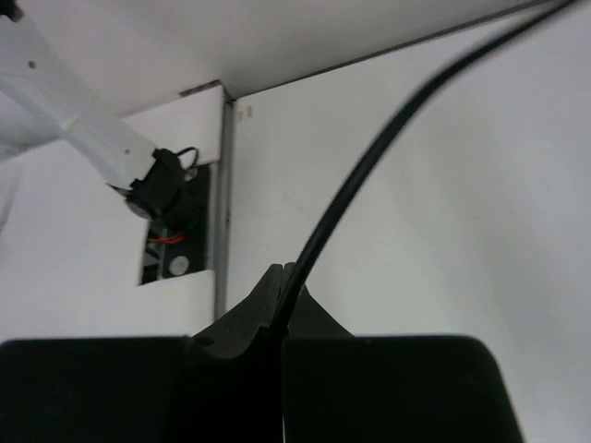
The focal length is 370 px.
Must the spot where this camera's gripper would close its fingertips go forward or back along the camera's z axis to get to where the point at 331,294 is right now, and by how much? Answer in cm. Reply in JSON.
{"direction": "forward", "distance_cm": 29.9}

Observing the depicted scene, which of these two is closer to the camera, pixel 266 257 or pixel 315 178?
pixel 266 257

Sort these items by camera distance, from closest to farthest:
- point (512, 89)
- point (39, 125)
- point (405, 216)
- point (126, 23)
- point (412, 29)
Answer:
1. point (405, 216)
2. point (512, 89)
3. point (126, 23)
4. point (412, 29)
5. point (39, 125)

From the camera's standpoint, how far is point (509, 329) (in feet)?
1.210

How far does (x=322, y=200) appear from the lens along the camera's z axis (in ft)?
1.694

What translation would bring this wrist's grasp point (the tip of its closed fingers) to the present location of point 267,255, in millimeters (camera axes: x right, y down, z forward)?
(-36, 23, 355)

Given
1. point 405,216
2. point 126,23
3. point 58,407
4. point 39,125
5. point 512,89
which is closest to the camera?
point 58,407

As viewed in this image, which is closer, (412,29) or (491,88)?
(491,88)

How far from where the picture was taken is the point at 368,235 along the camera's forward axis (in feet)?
1.537

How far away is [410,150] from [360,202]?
0.103m

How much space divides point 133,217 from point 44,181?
300mm

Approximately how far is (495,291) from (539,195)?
131mm

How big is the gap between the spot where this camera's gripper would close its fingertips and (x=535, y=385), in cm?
32.8

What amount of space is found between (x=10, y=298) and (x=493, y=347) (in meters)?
0.746

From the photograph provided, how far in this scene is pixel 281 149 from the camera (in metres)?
0.588

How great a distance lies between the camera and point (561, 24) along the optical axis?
0.525 meters

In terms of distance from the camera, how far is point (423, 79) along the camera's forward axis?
1.843ft

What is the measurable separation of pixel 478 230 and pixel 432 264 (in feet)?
0.223

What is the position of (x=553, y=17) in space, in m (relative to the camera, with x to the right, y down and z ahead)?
(0.381, -0.308, 0.537)

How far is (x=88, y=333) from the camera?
537 millimetres

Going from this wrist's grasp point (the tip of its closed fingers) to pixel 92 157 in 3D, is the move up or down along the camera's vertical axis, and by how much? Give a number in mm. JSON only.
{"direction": "up", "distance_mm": 93}

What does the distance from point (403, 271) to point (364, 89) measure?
1.042 ft

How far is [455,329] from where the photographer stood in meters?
0.385

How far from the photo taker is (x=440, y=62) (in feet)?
1.860

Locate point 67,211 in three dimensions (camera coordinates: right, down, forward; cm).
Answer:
(-43.6, -2.4, 68.7)

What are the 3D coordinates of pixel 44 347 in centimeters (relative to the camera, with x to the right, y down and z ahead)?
(-2.3, 1.1, 3.4)
